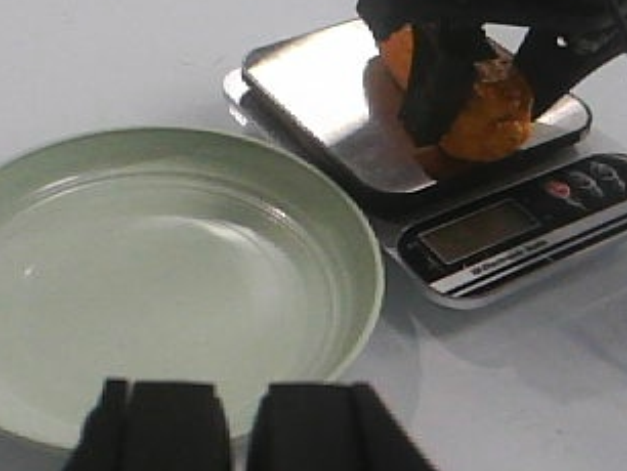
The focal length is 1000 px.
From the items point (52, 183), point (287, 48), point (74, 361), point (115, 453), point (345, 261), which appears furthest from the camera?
point (287, 48)

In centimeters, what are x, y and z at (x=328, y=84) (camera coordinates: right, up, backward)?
(0.8, 7.7, -51.0)

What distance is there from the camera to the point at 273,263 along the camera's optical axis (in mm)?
452

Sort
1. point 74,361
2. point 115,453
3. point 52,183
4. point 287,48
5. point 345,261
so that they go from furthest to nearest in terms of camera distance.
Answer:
point 287,48
point 52,183
point 345,261
point 74,361
point 115,453

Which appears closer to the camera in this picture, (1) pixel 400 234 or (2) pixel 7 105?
(1) pixel 400 234

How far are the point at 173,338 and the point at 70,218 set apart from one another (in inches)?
3.64

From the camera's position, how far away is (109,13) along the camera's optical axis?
2.105ft

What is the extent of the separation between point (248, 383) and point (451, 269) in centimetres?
10.1

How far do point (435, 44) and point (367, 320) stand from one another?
0.388 feet

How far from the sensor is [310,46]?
0.539 meters

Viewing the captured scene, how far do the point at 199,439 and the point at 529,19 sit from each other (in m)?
0.329

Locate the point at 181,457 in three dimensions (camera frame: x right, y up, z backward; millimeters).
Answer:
(-13, -21, -96)

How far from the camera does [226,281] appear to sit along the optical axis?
0.443 meters

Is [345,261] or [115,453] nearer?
[115,453]

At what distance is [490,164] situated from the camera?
469mm

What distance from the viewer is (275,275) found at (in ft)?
1.467

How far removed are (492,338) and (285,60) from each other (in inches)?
7.34

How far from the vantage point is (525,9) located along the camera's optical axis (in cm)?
39.4

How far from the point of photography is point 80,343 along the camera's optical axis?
41.0cm

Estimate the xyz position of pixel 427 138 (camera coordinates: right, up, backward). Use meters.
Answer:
(0.051, 0.044, -0.459)

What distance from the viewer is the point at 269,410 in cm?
10.7

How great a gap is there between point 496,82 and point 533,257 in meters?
0.078
